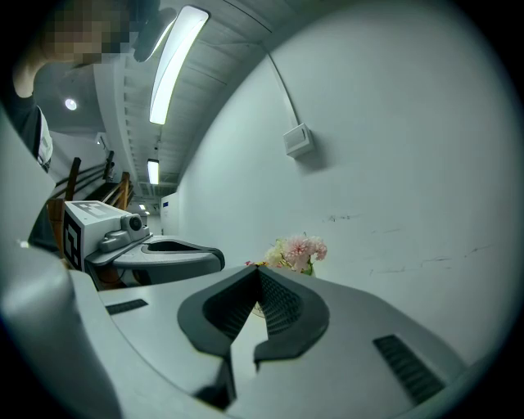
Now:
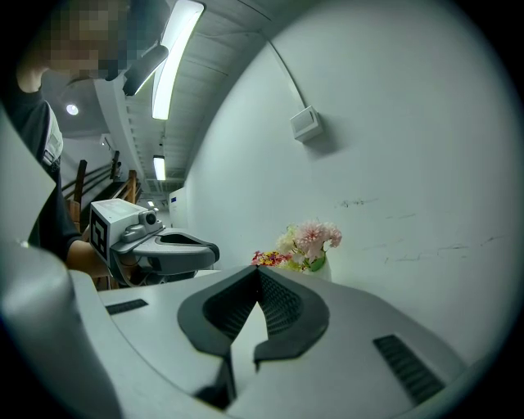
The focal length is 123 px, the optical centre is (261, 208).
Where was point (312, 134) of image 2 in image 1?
[303, 151]
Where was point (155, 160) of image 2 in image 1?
[150, 164]
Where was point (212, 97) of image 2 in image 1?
[210, 105]
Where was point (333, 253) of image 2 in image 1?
[319, 265]
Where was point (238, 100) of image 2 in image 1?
[235, 110]
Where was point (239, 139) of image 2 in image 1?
[234, 149]
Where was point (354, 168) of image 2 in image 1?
[342, 185]
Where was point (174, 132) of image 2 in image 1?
[170, 137]
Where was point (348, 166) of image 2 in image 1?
[336, 182]
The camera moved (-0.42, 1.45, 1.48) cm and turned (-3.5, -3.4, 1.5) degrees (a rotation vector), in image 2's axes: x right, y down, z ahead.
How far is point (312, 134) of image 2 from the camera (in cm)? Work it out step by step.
In image 1: (303, 151)
Lens distortion: too large to triangulate
Depth by eye ≈ 32.0 cm
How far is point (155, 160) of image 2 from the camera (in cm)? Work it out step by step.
In image 1: (150, 164)
Lens distortion: too large to triangulate
Depth by eye ≈ 190.4 cm
